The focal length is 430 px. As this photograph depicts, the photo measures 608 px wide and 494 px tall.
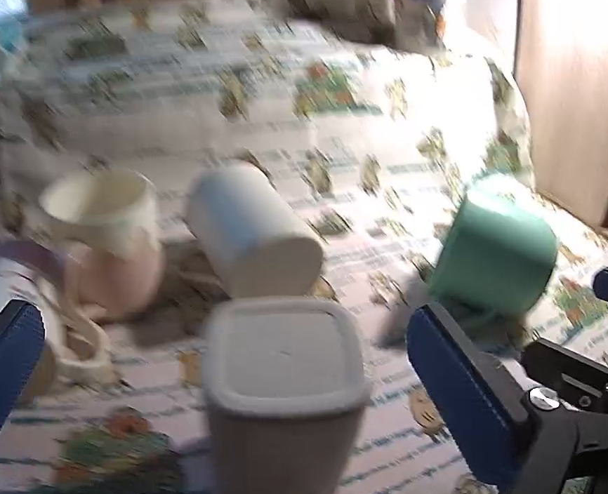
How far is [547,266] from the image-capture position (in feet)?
0.936

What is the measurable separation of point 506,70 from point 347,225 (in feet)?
1.086

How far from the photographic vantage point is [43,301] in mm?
228

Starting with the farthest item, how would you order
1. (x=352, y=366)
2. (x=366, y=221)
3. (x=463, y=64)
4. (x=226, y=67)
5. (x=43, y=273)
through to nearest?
(x=463, y=64)
(x=366, y=221)
(x=226, y=67)
(x=43, y=273)
(x=352, y=366)

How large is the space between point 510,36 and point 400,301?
0.431 metres

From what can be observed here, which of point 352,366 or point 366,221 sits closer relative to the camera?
point 352,366

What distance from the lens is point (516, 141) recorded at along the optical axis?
552mm

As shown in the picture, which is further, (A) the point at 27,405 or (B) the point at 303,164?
(B) the point at 303,164

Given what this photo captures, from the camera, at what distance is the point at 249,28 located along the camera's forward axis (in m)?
0.486

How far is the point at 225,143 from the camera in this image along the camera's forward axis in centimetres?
42.4

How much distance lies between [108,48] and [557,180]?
58.8 cm

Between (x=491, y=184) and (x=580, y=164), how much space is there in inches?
5.22

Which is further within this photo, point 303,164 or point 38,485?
point 303,164

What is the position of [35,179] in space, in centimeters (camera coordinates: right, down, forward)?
(-26.2, -6.0, 36.1)

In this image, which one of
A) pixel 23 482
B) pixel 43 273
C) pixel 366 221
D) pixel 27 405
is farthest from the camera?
pixel 366 221

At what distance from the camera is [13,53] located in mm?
325

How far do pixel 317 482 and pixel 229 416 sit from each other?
0.215 ft

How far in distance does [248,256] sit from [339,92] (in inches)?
10.00

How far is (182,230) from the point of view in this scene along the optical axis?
0.408m

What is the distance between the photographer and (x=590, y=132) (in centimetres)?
43.5

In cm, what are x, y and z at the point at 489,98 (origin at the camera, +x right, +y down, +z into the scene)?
(26.6, -19.2, 53.6)

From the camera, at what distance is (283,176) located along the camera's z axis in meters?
0.463

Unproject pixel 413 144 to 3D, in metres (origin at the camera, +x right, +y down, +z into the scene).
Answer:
(0.135, -0.118, 0.502)
